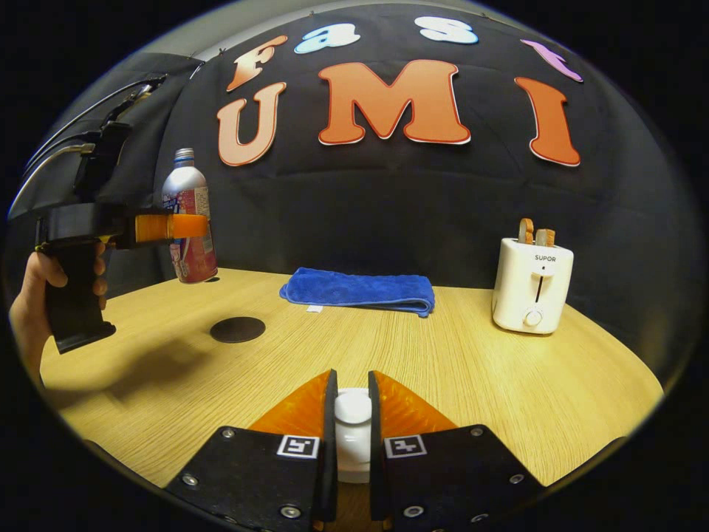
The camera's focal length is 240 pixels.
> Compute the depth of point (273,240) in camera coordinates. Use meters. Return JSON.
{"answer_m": 0.66}
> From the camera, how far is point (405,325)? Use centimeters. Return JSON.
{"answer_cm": 38}
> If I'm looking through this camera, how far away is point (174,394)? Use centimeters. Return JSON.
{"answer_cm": 17}
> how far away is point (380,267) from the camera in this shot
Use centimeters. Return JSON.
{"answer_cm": 59}
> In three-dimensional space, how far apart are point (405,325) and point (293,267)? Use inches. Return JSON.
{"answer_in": 16}
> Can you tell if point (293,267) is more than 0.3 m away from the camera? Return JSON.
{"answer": true}
